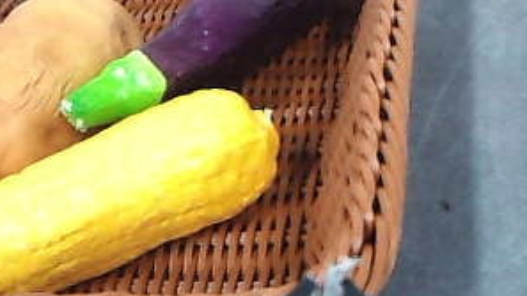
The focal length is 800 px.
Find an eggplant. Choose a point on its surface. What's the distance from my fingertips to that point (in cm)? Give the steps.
Where the fingertips would meet: at (334, 293), depth ≈ 13.4 cm
Eggplant: at (240, 22), depth ≈ 30.2 cm
Ahead = object depth − fingertip depth = 30.2 − 13.4 = 16.8 cm
Right of the fingertips ≈ -3.6 cm
Down from the fingertips ≈ -7.0 cm
Total distance = √(ahead² + right² + down²) = √(16.8² + (-3.6)² + (-7.0)²) = 18.6 cm
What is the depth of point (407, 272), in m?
0.27
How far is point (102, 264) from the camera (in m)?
0.25
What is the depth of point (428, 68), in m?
0.36
